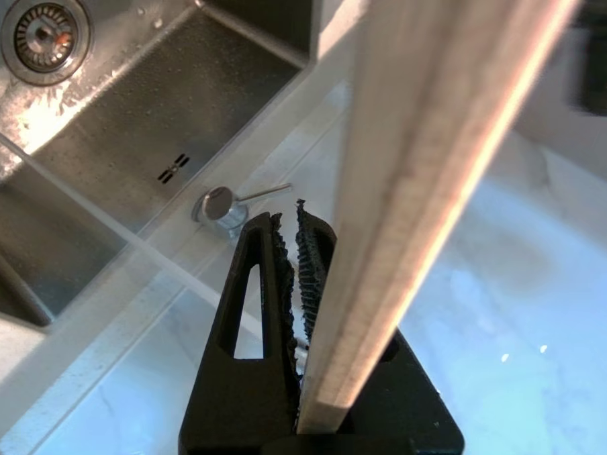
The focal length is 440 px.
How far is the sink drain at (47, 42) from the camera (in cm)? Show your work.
True size ≈ 10.8 cm
Edge pixels: (1, 42), (89, 42)
Size in the image = 89 - 1 = 88 px
Distance from the camera = focal length · true size / size in the image = 440 · 10.8 / 88 = 54.0 cm
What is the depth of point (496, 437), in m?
0.521
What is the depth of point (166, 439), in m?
0.544
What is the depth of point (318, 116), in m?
0.690
